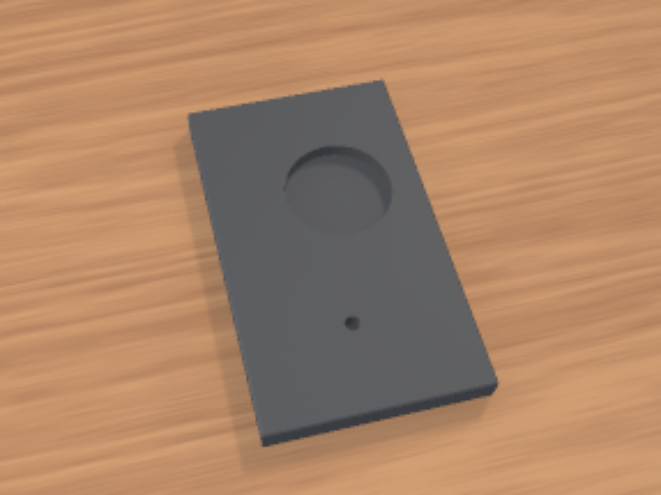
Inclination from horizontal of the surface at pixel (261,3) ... 0°
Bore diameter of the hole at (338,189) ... 0.033 m
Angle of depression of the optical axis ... 60°
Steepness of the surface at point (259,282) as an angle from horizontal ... 0°
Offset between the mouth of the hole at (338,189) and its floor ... 0.005 m
